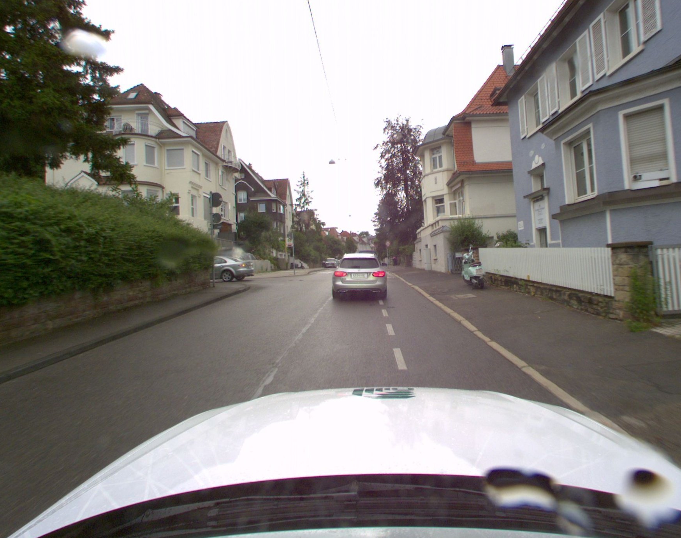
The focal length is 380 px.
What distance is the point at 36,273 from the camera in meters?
7.34

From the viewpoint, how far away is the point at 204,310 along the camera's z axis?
1061 centimetres

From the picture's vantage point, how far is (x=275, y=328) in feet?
25.2

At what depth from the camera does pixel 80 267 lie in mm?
8360

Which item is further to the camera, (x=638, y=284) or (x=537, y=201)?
(x=537, y=201)

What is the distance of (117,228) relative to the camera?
9.53 meters

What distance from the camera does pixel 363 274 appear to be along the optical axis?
449 inches

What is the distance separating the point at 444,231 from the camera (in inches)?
786

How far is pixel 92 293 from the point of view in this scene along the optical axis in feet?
30.0

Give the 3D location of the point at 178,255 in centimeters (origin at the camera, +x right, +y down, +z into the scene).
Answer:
(-501, -45, 1252)

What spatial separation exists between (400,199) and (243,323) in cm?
2884

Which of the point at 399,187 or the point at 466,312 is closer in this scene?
the point at 466,312

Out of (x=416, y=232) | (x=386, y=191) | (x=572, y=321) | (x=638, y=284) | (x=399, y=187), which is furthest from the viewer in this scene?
(x=386, y=191)

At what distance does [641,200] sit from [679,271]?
1.89 meters

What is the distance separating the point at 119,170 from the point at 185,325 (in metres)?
6.29

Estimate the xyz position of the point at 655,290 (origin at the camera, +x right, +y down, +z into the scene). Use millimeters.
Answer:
(5271, 355, 5836)

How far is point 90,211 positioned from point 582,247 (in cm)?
1055

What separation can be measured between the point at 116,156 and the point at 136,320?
20.7 feet

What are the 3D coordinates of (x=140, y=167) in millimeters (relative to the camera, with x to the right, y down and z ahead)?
(-14774, -7596, 29601)

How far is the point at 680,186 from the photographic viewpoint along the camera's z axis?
261 inches

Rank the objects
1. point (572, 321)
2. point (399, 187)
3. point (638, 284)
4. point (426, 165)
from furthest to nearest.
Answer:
point (399, 187)
point (426, 165)
point (572, 321)
point (638, 284)

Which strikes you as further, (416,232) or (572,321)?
(416,232)

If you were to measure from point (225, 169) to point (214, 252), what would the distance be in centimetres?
2661
